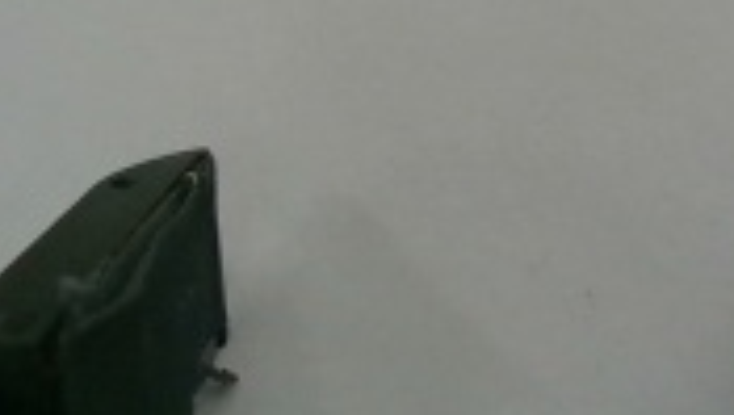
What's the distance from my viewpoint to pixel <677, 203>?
0.110 m

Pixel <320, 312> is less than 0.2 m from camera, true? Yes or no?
Yes

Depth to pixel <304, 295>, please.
0.111 m

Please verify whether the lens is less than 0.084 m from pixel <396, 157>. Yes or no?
No

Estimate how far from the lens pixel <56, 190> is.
0.121 m

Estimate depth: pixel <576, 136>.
0.116 m

